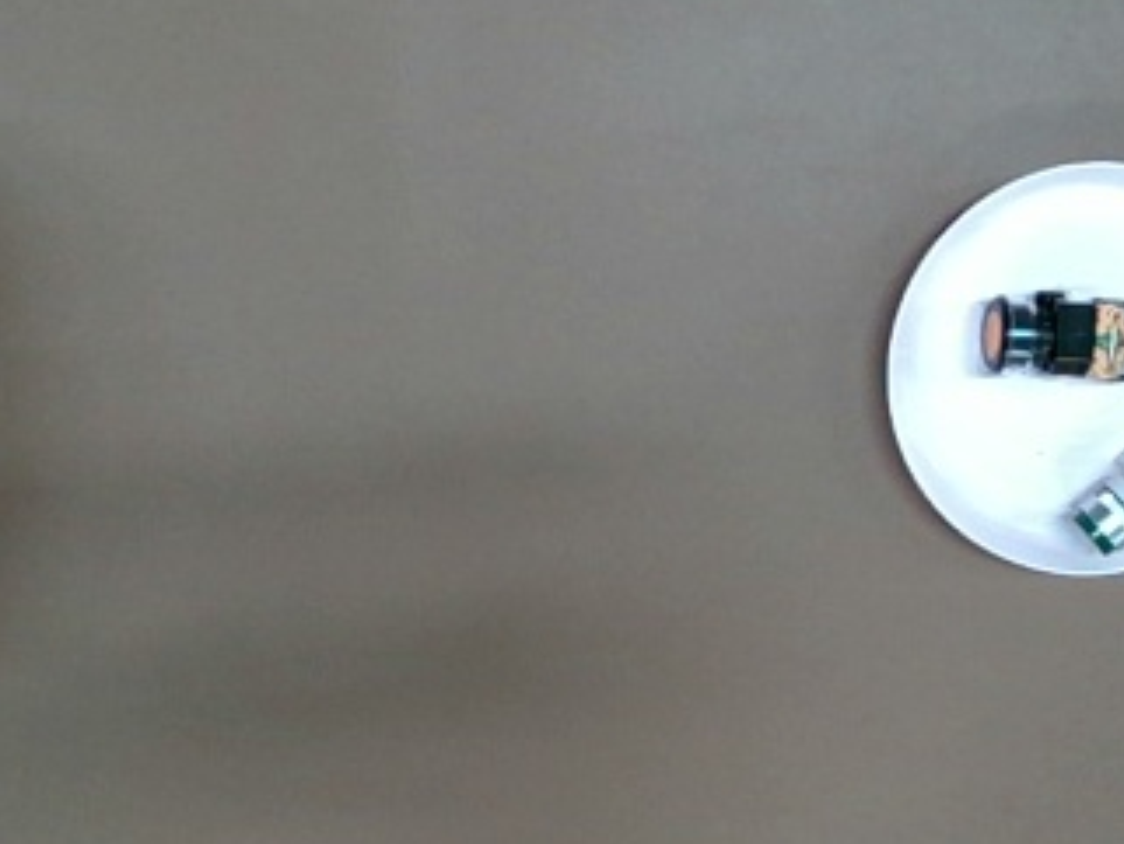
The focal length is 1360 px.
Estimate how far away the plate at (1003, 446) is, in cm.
60.8
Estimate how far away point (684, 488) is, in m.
0.623
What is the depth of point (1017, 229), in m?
0.605
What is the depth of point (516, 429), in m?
0.618
